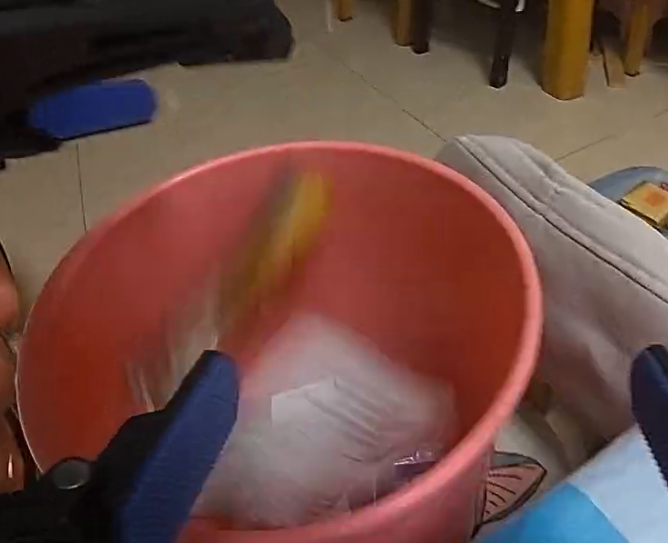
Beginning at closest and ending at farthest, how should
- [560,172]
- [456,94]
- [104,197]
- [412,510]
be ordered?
1. [412,510]
2. [560,172]
3. [104,197]
4. [456,94]

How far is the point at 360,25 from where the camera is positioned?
1745mm

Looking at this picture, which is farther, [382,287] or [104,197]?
[104,197]

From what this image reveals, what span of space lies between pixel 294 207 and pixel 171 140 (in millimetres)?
1168

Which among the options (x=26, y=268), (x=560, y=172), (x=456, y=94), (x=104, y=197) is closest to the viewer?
(x=560, y=172)

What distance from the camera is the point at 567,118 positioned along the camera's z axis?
1.194 meters

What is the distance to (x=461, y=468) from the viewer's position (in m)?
0.157

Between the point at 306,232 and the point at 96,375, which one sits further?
the point at 306,232

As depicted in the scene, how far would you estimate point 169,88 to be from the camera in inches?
62.03

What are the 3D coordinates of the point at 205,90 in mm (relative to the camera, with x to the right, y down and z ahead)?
(-387, -510, 1537)

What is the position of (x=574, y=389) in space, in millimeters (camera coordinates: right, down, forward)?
(142, 75, 311)

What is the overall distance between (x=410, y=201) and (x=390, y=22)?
1.663 m

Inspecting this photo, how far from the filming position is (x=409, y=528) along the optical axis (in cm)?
16.7

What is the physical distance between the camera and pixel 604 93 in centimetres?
126.0

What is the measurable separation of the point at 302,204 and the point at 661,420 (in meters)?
0.232

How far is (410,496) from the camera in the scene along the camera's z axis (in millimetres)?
153

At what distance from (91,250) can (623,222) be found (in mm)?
274

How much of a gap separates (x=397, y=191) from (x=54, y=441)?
0.198 m

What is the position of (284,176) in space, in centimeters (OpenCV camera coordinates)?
(-2.7, -5.0, 29.3)

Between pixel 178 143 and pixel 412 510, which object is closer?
pixel 412 510

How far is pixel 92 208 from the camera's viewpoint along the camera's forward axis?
119.3 centimetres

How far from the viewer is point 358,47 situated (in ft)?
5.298

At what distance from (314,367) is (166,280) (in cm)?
9.5
